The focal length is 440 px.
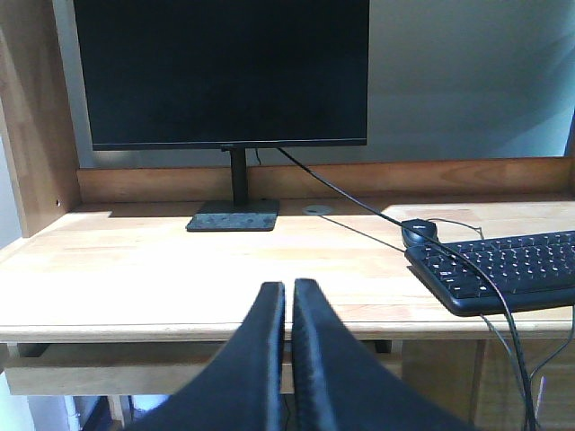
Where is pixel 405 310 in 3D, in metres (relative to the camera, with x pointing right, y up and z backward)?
(0.152, -0.142, -0.581)

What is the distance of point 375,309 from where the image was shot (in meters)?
0.585

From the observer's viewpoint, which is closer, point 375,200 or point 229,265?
point 229,265

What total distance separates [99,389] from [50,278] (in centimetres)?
19.6

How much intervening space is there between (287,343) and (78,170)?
0.768 m

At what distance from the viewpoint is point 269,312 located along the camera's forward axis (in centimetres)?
9.6

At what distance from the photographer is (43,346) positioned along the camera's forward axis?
0.607 m

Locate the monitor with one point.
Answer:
[220, 73]

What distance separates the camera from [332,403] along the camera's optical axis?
0.065 meters

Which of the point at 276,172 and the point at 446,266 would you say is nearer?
the point at 446,266

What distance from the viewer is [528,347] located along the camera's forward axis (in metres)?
0.568

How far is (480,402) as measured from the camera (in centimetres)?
61.2

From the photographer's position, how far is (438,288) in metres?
0.600

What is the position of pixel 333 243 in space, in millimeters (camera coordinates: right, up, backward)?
(80, -76, -793)

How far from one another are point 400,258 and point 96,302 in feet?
1.527

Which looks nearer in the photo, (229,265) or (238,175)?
(229,265)

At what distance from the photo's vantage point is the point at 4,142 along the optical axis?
79.0 cm

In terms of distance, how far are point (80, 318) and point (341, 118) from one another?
559 millimetres
